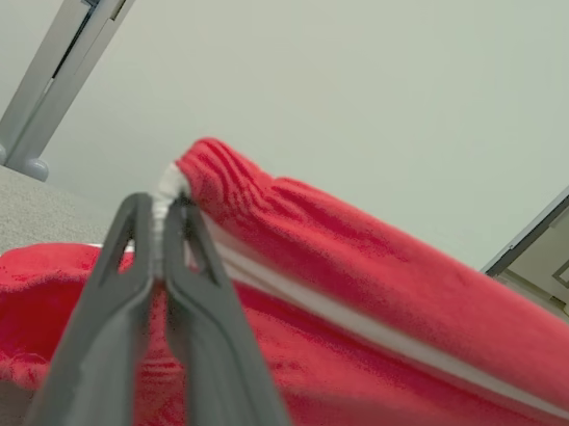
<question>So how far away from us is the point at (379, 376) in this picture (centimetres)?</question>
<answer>12.4 cm</answer>
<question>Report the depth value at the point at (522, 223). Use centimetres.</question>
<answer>120.6 cm</answer>
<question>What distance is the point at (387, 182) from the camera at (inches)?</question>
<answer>38.5 in</answer>
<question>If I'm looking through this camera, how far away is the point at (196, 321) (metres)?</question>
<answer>0.074 m</answer>
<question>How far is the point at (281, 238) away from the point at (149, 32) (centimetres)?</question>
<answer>61.2 cm</answer>
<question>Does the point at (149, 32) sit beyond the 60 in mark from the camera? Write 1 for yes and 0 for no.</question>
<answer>0</answer>
